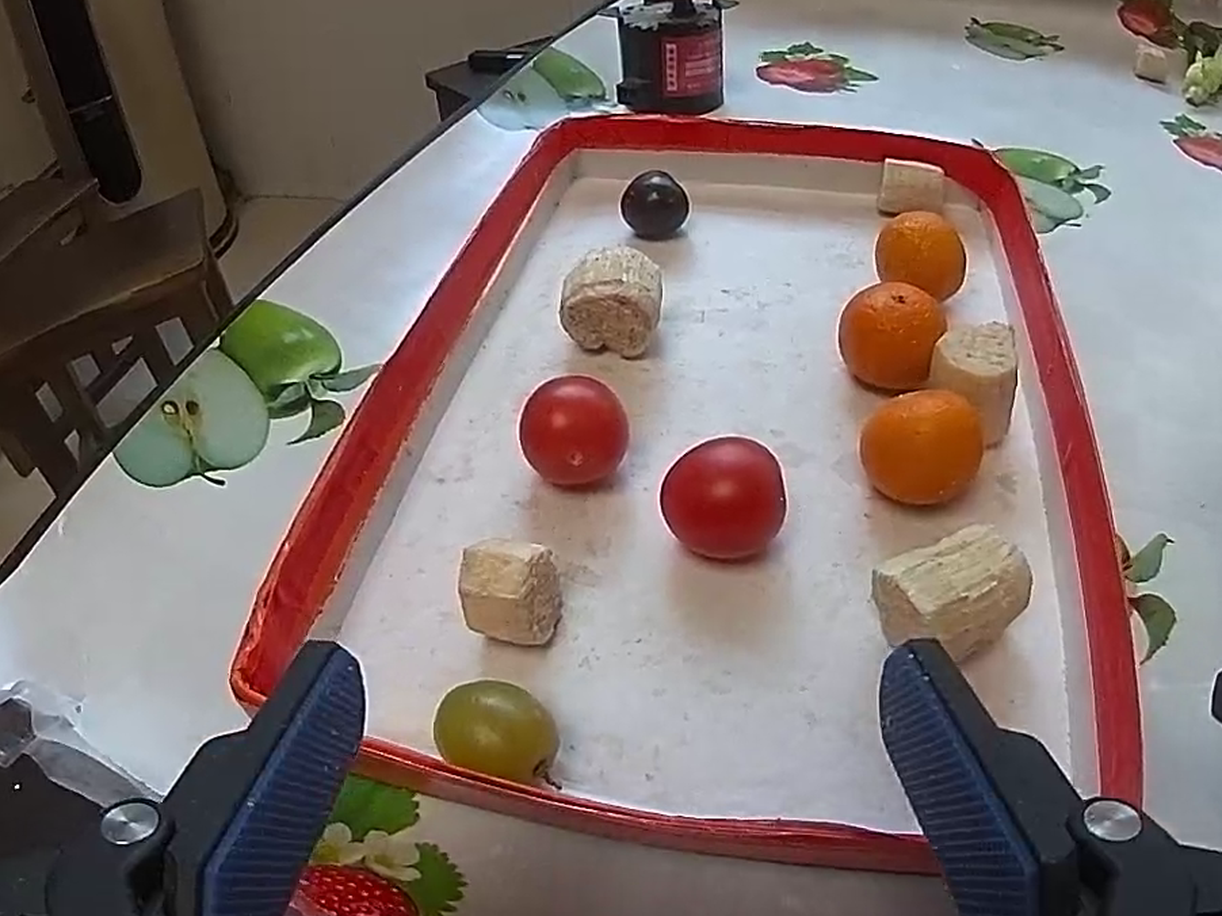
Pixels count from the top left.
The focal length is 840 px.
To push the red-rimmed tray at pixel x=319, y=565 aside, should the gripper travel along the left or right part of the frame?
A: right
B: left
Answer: B
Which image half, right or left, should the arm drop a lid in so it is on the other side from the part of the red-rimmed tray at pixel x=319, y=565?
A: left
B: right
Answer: B
